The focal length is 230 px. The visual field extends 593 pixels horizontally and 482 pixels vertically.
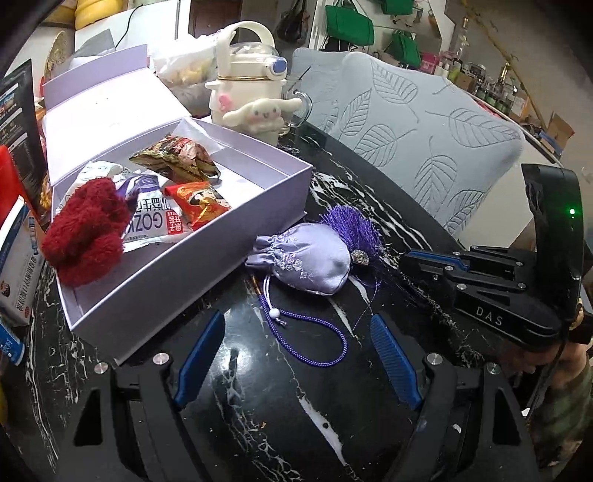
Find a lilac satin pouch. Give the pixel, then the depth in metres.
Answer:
(308,259), 0.156 metres

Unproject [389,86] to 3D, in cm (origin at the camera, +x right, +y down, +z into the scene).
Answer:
(20.9, -36.5, 37.5)

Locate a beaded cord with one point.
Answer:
(308, 333)

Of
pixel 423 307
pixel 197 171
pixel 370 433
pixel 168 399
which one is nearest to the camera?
pixel 168 399

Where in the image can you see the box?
(208, 281)

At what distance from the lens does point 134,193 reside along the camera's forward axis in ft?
0.510

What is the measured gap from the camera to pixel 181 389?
0.060 m

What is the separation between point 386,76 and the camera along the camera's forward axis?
37.2cm

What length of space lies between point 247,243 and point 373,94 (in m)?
0.460

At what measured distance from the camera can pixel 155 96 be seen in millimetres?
245

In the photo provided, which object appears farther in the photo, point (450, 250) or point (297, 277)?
point (450, 250)

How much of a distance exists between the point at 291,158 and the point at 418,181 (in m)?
0.302

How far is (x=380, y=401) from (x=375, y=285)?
0.099 metres

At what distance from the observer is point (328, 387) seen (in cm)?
13.0

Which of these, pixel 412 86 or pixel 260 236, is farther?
pixel 412 86

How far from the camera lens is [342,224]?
224mm

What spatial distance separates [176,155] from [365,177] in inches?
9.96

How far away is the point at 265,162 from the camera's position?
0.743ft

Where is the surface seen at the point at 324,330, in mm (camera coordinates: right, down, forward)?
(21, 58, 157)

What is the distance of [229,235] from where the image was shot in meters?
0.152
